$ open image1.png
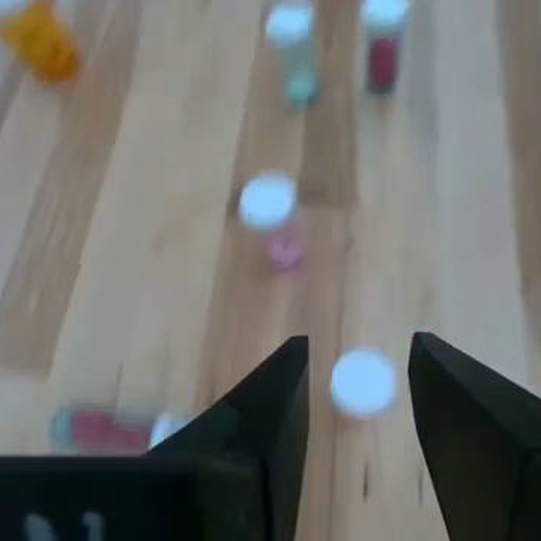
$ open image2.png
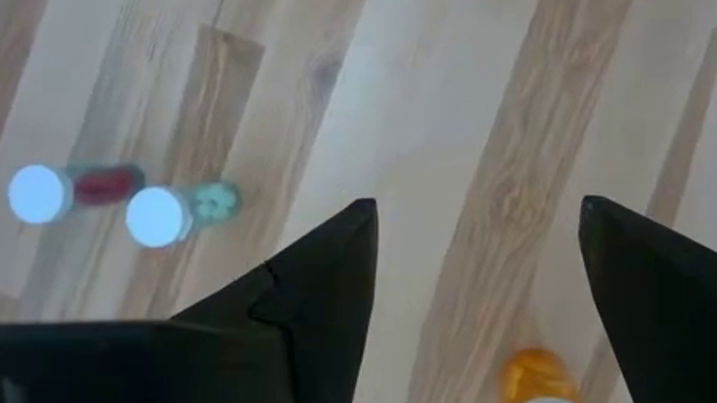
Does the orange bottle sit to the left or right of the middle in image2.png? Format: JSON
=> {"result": "right"}
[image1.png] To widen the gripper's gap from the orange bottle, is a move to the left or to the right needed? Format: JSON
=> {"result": "right"}
